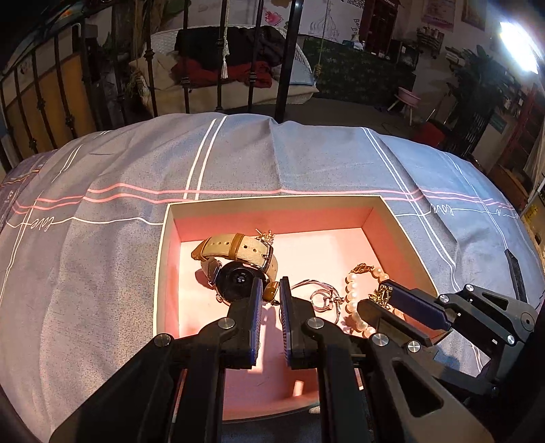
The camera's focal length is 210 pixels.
does the camera sit more than 8 cm from pixel (113, 320) Yep
How far back from the lens is pixel (354, 247) (centimeters)? Just the number. 20.3
What's the camera's distance to pixel (373, 120) (centimeters)? Just the number. 180.5
